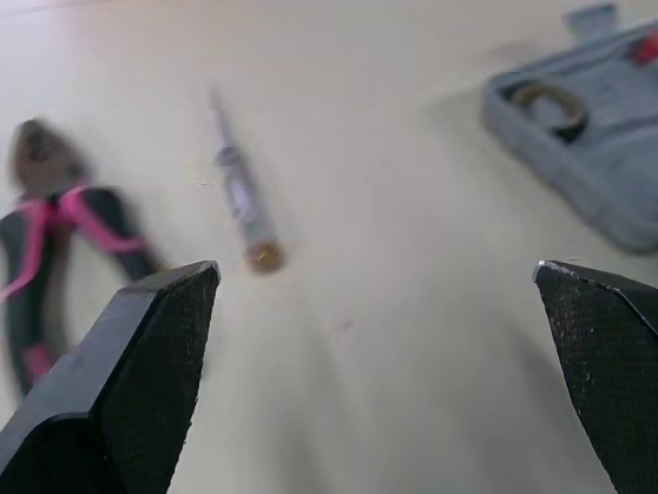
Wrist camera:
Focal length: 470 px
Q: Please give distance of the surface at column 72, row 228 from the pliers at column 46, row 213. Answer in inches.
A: Roughly 0.4 inches.
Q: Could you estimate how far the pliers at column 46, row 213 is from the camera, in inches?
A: Roughly 7.3 inches.
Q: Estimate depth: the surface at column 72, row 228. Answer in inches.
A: Roughly 7.5 inches.
